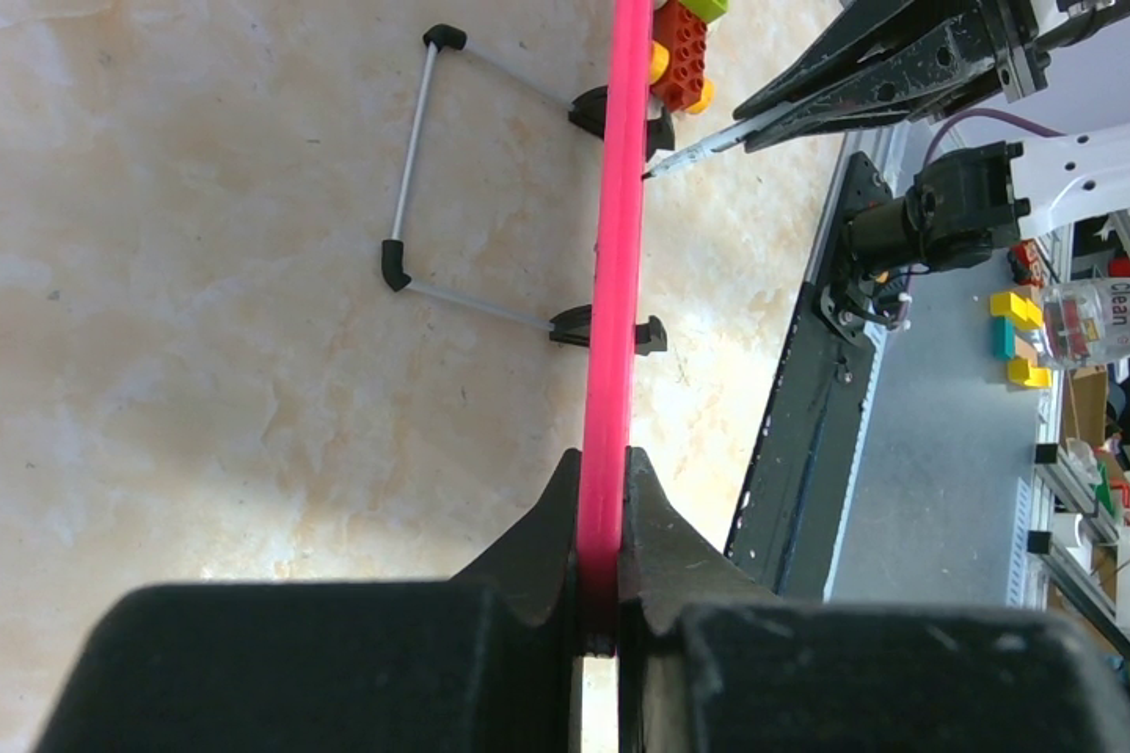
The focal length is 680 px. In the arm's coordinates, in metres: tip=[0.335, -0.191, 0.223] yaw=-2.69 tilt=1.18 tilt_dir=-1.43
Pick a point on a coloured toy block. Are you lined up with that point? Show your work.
Coloured toy block: at (677, 30)
Where the gripper would land if it went straight down: (330, 490)
Error right in the image ≈ 0.200 m
Error up in the image ≈ 0.326 m
Image right, in the arm's axes = (cos(yaw), sin(yaw)) = (cos(-2.69), sin(-2.69)) = (-0.900, -0.436)
Image up, in the arm's axes = (-sin(yaw), cos(yaw)) = (0.436, -0.900)
Move = error right * image right + error up * image up = 0.200 * (-0.900, -0.436) + 0.326 * (0.436, -0.900) = (-0.038, -0.381) m
Goal = tip + move = (0.335, -0.191) + (-0.038, -0.381) = (0.297, -0.572) m
Distance to move = sqrt((-0.038)^2 + (-0.381)^2) = 0.383 m
Lined up (within 0.02 m)? 0.383 >= 0.02, so no
